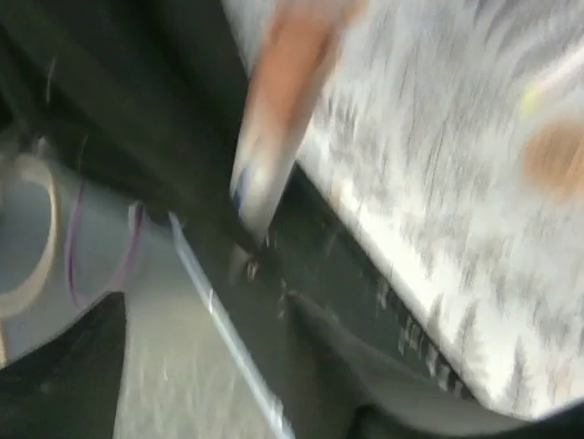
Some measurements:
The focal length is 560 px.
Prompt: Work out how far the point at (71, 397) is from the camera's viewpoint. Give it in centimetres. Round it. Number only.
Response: 8

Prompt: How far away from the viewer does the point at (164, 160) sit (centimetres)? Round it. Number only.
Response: 13

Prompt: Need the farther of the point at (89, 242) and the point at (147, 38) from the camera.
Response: point at (89, 242)

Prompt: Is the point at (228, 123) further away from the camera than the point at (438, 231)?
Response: no

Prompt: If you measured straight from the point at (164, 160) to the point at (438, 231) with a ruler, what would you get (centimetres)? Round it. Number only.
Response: 25

